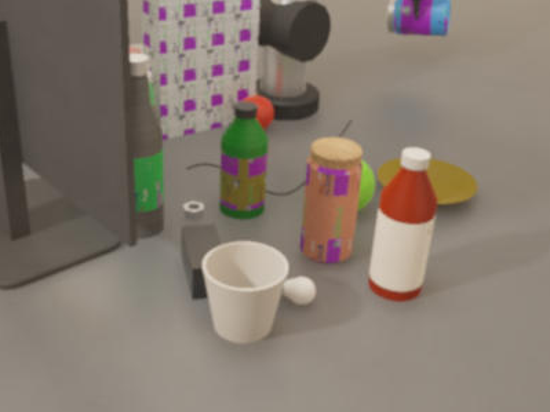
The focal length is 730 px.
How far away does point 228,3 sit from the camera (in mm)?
1157

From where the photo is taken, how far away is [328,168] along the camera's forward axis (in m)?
0.85

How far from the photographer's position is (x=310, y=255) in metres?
0.91

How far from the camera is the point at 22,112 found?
32.40 inches

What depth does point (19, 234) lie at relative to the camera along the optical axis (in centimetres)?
90.3

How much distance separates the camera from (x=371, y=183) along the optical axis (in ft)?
3.26

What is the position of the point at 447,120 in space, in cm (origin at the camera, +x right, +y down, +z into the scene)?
(32.0, -15.9, 134.7)

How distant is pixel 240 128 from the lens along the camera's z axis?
943 mm

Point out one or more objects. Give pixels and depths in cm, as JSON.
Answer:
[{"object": "bottle", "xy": [243, 164], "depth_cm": 95.3}, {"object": "cup", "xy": [239, 305], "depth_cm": 73.8}, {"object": "jar", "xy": [331, 200], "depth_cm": 86.2}, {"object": "bulb", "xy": [299, 290], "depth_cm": 81.9}]

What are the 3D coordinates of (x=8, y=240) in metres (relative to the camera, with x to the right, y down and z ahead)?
(-0.326, 0.042, 0.900)

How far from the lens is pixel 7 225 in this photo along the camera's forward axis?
0.89 meters

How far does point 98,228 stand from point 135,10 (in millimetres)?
1086
